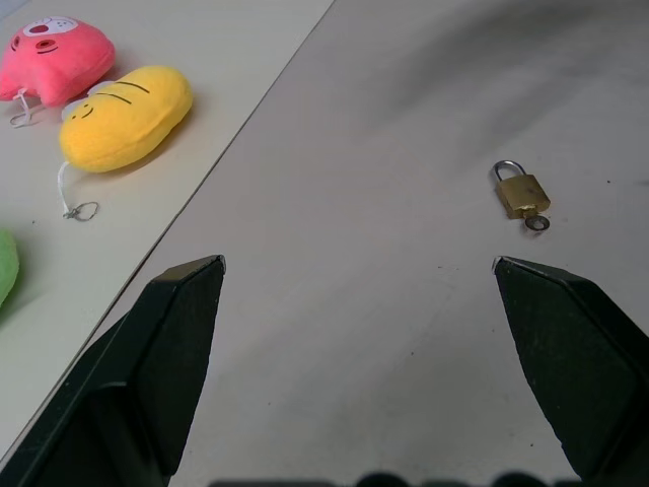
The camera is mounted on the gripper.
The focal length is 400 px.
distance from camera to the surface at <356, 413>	17.6 cm
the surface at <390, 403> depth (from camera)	17.6 cm
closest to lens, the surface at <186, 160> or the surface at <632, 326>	the surface at <632, 326>
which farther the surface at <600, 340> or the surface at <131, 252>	the surface at <131, 252>
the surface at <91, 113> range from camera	25.8 cm
